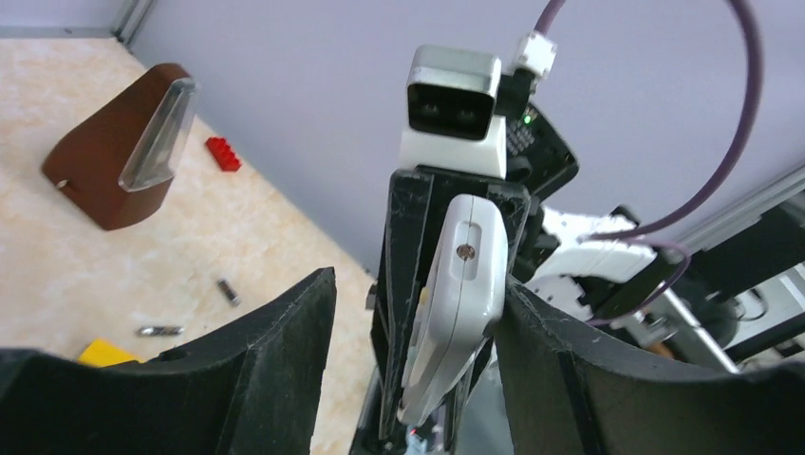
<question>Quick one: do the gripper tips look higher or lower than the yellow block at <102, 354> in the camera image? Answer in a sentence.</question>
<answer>The gripper tips are higher in the camera image.</answer>
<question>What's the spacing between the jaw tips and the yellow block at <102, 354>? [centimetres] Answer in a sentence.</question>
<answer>Measured at the fingertips, my distance to the yellow block at <102, 354> is 39.3 centimetres.</answer>
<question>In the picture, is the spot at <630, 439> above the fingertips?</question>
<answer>No.</answer>
